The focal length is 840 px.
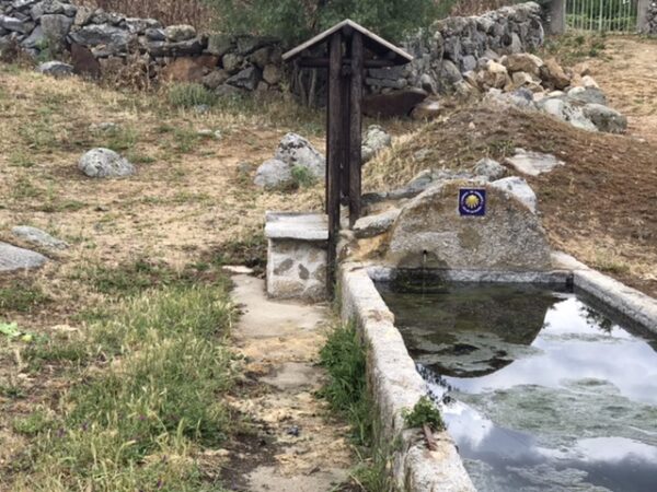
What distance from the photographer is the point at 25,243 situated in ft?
23.3

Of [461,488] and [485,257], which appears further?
[485,257]

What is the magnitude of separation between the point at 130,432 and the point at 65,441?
0.27m

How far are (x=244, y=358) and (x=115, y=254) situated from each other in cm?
270

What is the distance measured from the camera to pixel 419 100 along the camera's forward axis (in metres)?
14.1

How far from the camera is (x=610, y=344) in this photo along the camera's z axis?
4832mm

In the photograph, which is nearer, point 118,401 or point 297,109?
point 118,401

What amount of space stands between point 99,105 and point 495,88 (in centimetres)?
678

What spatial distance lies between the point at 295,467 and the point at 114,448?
2.53ft

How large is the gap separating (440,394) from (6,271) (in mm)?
3670

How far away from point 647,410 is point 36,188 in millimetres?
7417

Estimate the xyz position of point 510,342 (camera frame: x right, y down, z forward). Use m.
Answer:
(1.06, 0.57, 4.92)

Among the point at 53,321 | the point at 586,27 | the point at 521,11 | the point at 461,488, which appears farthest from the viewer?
the point at 586,27

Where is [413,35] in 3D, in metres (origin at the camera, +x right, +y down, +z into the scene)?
(1.46, -3.62, 14.48)

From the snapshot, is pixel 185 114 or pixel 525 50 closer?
pixel 185 114

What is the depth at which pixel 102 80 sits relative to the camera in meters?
14.3

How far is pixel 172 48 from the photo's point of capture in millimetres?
14406

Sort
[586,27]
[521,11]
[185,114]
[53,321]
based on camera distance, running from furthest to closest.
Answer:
[586,27] > [521,11] > [185,114] > [53,321]

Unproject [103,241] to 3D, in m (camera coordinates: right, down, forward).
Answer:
(-2.03, -0.04, 7.62)

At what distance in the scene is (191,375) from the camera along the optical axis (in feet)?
14.1

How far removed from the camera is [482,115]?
9.59 meters

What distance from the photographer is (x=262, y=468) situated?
362cm

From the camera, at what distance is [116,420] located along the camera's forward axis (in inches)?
143
